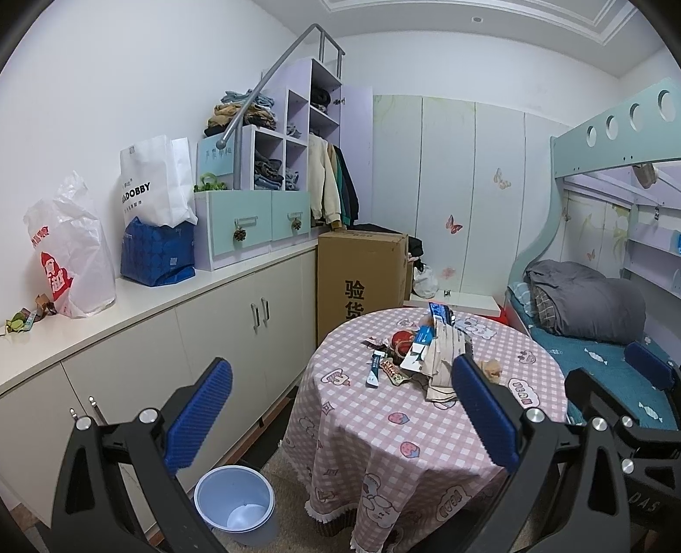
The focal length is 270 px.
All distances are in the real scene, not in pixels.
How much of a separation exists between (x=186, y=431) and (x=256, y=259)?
1.086 m

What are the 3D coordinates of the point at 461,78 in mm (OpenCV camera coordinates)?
(936, -1544, 1493)

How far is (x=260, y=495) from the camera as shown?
0.653 meters

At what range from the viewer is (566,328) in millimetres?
1039

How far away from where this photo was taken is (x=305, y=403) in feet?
1.710

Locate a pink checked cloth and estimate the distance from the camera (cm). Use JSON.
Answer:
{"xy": [408, 427], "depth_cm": 34.8}

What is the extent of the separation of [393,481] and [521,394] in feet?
0.965

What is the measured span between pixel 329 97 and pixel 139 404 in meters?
2.129

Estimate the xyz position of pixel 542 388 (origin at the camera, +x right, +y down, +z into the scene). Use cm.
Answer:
(40.5, 22.2, 38.6)

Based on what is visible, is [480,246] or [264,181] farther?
[480,246]

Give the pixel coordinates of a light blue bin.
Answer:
[235, 501]

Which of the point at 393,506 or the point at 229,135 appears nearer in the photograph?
the point at 393,506

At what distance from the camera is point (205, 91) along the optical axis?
1023mm

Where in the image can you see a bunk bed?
[599,340]

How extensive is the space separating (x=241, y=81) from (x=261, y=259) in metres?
1.161

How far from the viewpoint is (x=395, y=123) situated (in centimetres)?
176.5

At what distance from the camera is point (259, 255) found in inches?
46.29

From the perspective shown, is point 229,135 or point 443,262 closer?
point 229,135

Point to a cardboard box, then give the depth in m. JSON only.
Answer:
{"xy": [360, 275], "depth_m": 1.393}

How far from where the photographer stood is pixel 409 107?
5.560 ft

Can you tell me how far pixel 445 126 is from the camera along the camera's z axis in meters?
1.648
